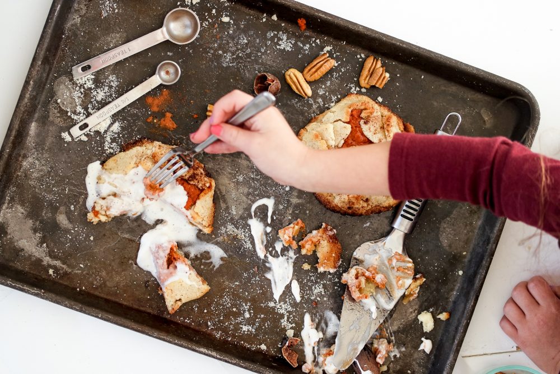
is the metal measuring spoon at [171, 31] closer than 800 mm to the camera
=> yes
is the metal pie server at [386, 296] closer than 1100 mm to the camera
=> yes
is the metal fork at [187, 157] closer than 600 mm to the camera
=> yes
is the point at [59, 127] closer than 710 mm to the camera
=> yes
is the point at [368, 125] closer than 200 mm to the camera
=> no
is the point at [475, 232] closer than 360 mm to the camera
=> no
